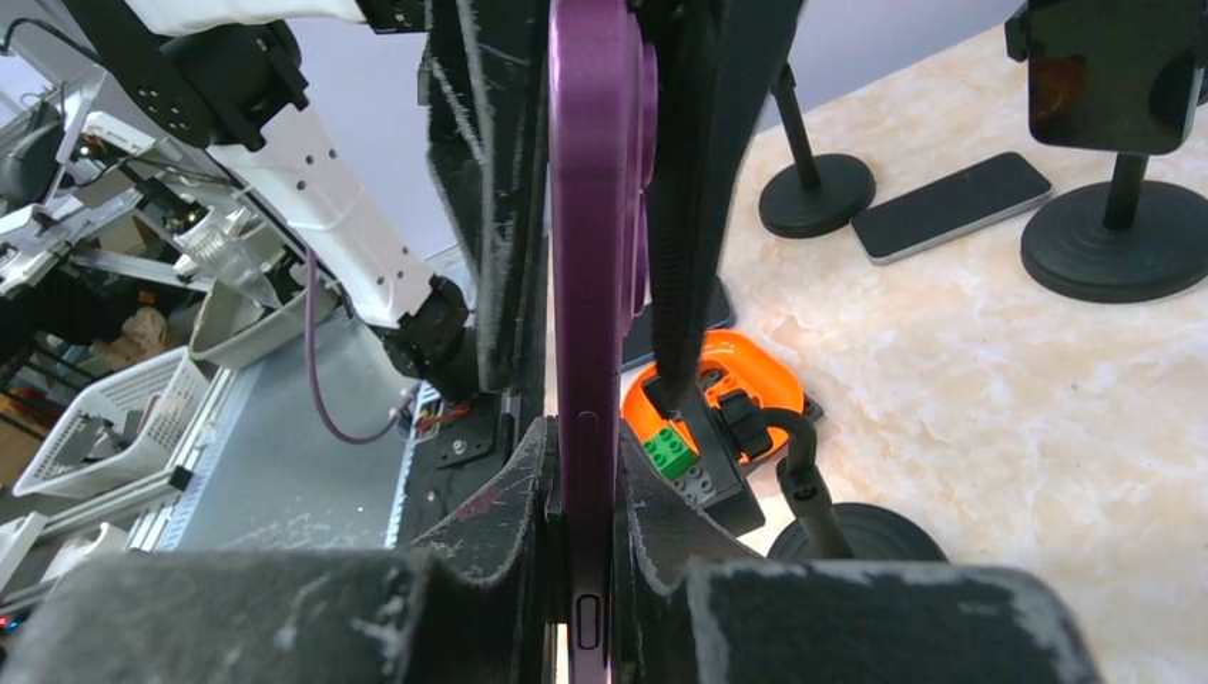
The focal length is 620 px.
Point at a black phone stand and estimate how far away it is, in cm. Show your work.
Location: (1113, 248)
Opposite edges: (1113, 170), (1113, 302)
Apparent size = 302 − 170 = 132 px
Physical size ≈ 8.8 cm
Depth = focal length × physical size / apparent size = 620 × 8.8 / 132 = 41.3 cm
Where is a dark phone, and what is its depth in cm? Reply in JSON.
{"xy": [1113, 50], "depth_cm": 29.4}
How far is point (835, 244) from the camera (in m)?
0.569
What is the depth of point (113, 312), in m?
2.838
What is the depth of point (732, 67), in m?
0.106
